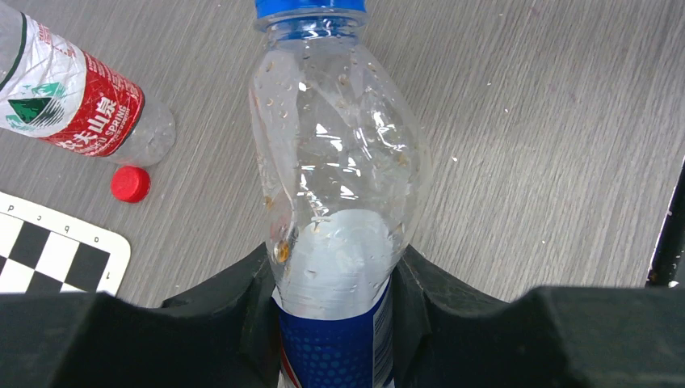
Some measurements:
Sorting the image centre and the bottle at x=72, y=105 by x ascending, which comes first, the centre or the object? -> The object.
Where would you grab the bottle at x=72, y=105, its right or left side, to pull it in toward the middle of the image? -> Right.
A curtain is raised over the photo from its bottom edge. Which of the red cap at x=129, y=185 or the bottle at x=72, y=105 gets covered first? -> The red cap.
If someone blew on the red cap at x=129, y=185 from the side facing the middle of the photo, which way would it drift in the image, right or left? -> Left.
